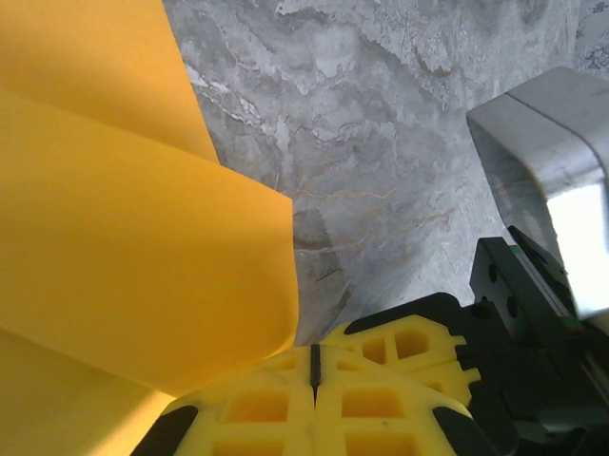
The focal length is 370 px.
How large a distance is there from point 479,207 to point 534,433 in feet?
0.636

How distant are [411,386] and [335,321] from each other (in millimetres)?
78

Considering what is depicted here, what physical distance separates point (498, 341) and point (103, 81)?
11.6cm

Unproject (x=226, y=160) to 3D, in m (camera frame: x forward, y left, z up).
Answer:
(0.097, 0.021, 0.018)

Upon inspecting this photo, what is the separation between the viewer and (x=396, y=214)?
169 mm

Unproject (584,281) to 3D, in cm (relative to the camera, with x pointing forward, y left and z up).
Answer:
(8.0, -6.0, -1.2)

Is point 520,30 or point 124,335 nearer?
point 124,335

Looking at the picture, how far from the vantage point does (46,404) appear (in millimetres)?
73

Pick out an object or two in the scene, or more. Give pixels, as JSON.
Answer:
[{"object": "paper", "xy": [124, 237]}]

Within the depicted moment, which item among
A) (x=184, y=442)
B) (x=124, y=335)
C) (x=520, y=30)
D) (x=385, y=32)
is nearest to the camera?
(x=184, y=442)

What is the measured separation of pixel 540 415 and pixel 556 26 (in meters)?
0.388

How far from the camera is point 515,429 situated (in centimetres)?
8.4

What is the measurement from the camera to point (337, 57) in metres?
0.122

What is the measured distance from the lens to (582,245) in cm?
7.3

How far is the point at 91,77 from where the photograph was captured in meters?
0.070

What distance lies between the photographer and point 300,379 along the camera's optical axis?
7.2 centimetres

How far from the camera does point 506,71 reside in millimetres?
256

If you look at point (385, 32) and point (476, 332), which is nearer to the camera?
point (476, 332)
